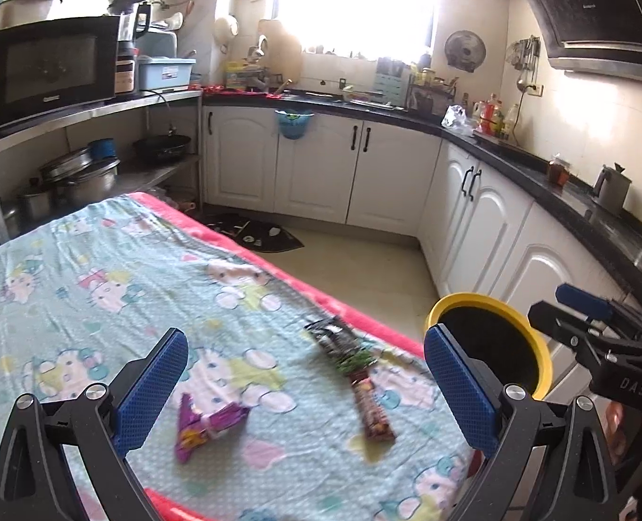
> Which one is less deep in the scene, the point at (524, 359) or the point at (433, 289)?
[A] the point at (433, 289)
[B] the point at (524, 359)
[B]
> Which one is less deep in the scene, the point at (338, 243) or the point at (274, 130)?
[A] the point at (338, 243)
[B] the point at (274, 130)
[B]
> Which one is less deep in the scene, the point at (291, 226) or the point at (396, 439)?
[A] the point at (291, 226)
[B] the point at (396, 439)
[B]
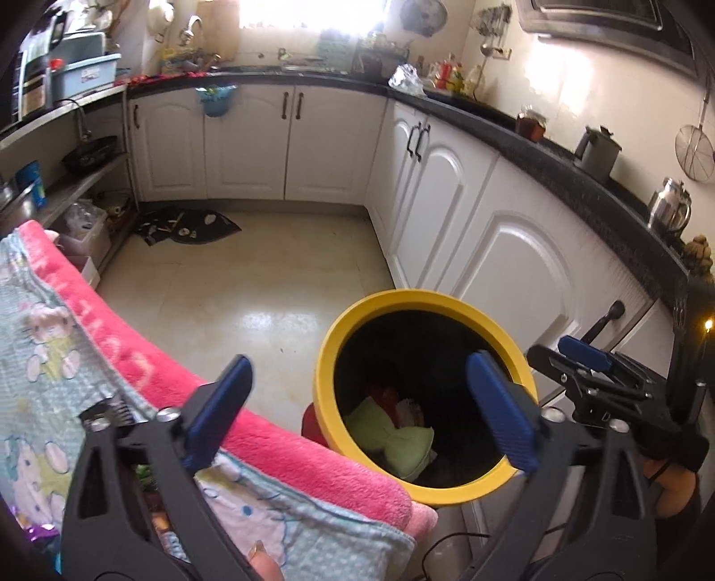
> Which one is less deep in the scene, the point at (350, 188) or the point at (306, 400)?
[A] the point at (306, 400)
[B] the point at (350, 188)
[A]
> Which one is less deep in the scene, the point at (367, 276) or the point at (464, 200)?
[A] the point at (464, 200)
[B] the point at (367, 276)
[A]
